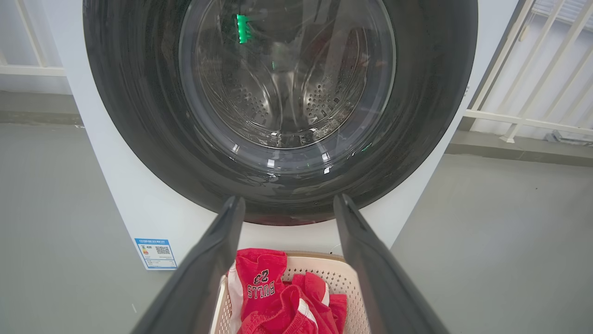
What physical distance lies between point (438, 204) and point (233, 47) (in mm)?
998

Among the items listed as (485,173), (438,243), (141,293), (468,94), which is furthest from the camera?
(485,173)

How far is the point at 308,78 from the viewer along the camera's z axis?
14.45 inches

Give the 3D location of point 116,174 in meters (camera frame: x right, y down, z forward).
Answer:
(-0.301, -0.004, 0.367)

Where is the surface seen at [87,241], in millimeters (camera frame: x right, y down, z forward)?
(-509, 160, 527)

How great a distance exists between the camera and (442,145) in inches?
15.41

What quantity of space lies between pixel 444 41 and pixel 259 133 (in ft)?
0.999

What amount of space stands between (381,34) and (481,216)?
3.304ft

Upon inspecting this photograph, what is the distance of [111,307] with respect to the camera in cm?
43.4

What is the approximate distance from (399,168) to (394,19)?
8.86 inches

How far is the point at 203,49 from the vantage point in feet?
1.025

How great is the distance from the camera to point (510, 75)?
3.889ft

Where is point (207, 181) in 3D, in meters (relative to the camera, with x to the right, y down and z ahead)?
(-0.153, 0.008, 0.387)

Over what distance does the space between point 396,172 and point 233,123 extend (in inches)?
11.71

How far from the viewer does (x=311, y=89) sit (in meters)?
0.376

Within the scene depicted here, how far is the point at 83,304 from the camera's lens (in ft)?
1.398

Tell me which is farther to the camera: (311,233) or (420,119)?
(311,233)

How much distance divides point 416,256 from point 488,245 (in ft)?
1.165

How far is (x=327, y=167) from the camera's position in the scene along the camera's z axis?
0.424 metres

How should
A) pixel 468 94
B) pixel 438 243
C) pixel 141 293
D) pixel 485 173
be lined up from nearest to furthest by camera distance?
pixel 468 94 → pixel 141 293 → pixel 438 243 → pixel 485 173

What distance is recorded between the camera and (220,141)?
390 mm

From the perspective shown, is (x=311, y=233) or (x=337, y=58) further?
(x=311, y=233)

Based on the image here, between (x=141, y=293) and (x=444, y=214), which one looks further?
(x=444, y=214)
